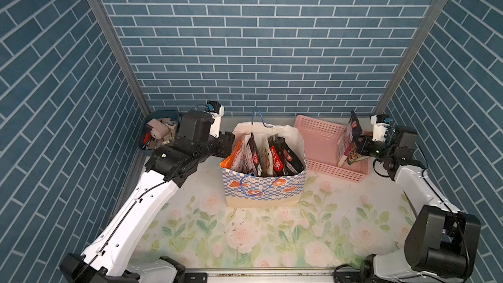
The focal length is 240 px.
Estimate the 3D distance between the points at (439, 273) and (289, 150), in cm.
46.4
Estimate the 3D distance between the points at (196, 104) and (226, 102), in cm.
15.7
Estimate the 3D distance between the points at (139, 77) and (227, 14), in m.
0.51
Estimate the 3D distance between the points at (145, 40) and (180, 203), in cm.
66.8
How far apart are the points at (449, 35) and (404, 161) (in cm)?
52.0
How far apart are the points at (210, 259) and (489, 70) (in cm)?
102.4
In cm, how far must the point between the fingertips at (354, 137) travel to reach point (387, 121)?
13.7
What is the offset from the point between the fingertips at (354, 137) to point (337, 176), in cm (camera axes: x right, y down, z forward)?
-2.6, 16.3, 10.5
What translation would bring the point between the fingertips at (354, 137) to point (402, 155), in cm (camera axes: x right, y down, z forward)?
4.5, 5.4, -21.5
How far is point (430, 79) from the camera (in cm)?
89.4
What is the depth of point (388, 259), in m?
0.60
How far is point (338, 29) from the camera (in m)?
0.92
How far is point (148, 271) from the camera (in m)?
0.53
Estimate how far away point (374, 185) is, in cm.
99.3
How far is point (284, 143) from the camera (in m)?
0.80
